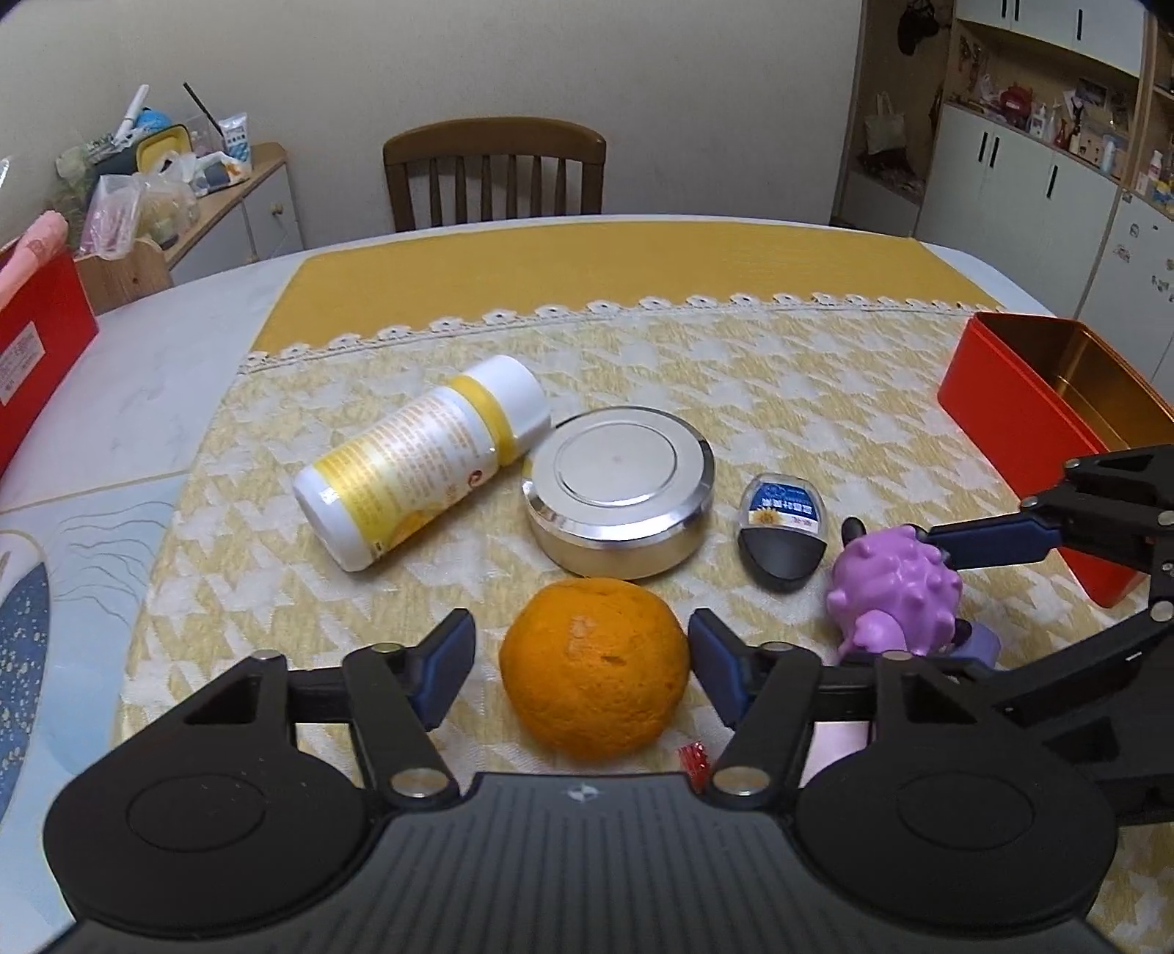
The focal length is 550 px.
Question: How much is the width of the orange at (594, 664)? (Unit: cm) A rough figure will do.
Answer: roughly 5 cm

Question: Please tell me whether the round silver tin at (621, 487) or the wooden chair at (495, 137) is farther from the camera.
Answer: the wooden chair

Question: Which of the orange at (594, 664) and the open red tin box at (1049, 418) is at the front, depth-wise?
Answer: the orange

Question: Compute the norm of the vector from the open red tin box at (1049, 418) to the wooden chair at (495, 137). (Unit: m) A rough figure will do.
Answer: roughly 1.00 m

